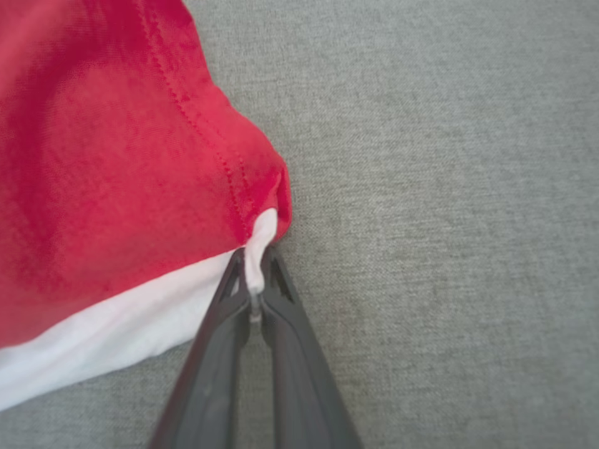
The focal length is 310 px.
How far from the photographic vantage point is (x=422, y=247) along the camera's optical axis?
0.336 feet

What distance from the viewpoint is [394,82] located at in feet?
0.425

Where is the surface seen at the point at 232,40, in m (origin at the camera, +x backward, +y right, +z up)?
(-0.141, -0.031, 0.084)

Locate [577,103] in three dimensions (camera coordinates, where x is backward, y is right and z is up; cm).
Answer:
(-12.7, 10.7, 4.7)

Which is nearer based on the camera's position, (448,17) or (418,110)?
(418,110)

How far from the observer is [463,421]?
0.084 meters

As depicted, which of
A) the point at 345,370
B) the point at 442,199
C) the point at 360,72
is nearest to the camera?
the point at 345,370

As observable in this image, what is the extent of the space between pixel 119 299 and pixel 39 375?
0.037 metres

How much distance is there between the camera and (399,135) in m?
0.119

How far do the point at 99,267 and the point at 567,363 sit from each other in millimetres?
148

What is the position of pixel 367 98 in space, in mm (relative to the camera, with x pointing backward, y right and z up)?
(-126, 26, 49)

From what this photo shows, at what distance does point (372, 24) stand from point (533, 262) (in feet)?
0.391

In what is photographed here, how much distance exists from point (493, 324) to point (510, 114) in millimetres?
80

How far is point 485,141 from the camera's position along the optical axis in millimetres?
118

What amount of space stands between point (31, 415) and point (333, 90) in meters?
0.161

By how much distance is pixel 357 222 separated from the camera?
105mm

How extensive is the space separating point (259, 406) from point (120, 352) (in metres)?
0.049

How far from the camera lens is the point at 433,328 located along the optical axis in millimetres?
93

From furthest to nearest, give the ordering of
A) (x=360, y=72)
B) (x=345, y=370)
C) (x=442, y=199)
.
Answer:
(x=360, y=72)
(x=442, y=199)
(x=345, y=370)

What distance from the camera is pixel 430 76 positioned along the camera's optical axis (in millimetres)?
131

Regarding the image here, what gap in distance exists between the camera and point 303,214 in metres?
0.106

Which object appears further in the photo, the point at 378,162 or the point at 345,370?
the point at 378,162

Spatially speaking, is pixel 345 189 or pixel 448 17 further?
pixel 448 17
